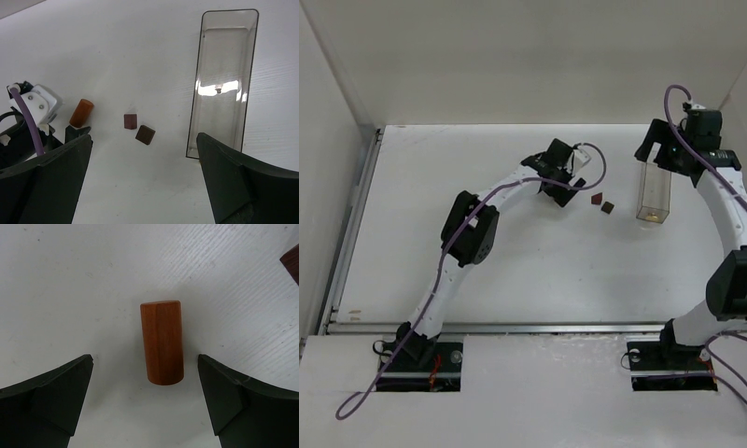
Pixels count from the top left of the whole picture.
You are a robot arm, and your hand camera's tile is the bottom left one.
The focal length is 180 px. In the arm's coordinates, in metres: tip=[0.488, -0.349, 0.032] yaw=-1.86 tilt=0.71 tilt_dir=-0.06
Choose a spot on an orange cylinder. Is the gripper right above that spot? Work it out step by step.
Orange cylinder: at (161, 343)
Going straight down, the gripper lands at: (145, 355)
Error right in the picture ≈ 0.017 m
Error up in the picture ≈ 0.019 m
Picture right, in the arm's axes = (cos(yaw), sin(yaw)) = (cos(-1.86), sin(-1.86)) = (-0.285, -0.958)
Picture up, in the arm's axes = (-sin(yaw), cos(yaw)) = (0.958, -0.285)
Move = error right · picture right + error up · picture up = 0.017 · (-0.285, -0.958) + 0.019 · (0.958, -0.285) = (0.013, -0.022) m
Goal = tip + move = (0.488, -0.349) + (0.013, -0.022) = (0.501, -0.371) m
Length of the move = √(0.013² + (-0.022)²) = 0.026 m
Lined up (within 0.02 m)? 0.026 ≥ 0.02, so no
